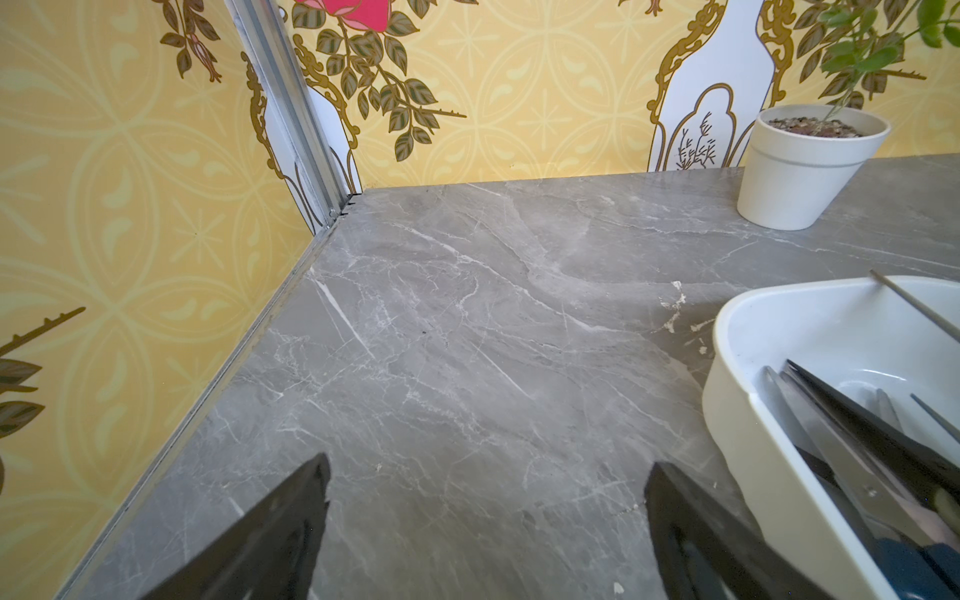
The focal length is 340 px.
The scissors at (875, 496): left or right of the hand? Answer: For the scissors at (875, 496), it's right.
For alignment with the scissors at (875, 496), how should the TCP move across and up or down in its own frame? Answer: Move 6.9 inches to the right and 2.2 inches down.
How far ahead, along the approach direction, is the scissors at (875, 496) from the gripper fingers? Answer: The scissors at (875, 496): 1.3 inches.
